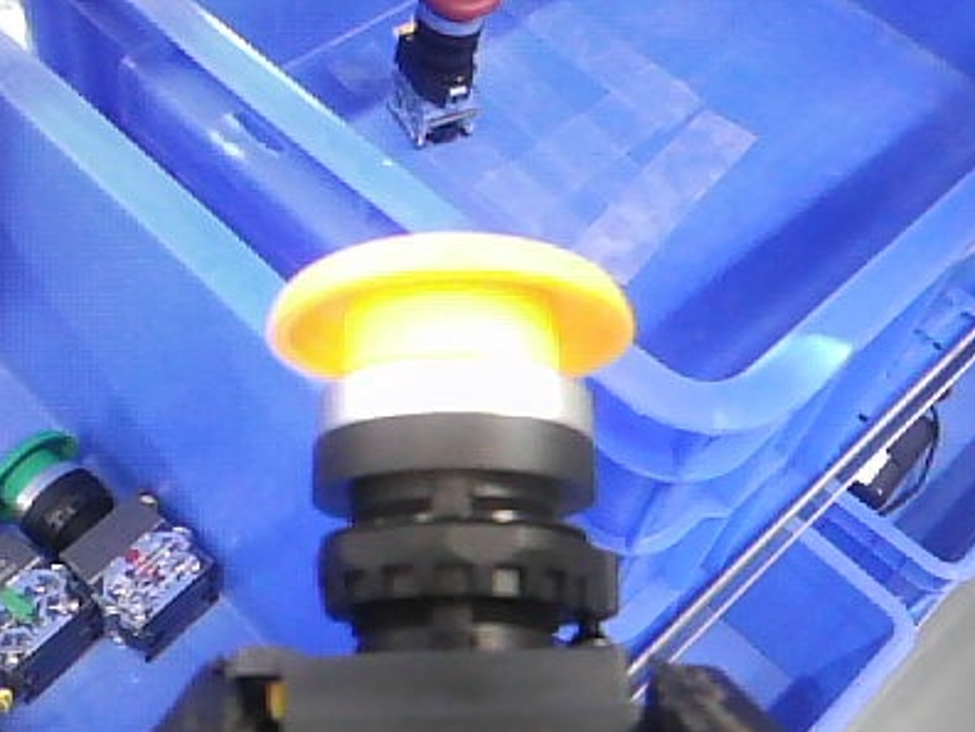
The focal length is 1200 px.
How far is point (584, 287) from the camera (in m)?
0.116
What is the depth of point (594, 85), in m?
0.598
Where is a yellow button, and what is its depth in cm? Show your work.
Location: (434, 294)
Edge pixels: (276, 304), (626, 304)
Span in the image = 626 − 276 = 350 px
Real span ≈ 3.4 cm
Distance from the camera = focal length × real span / span in the image = 1200 × 3.4 / 350 = 11.7 cm
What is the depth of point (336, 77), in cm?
57.3
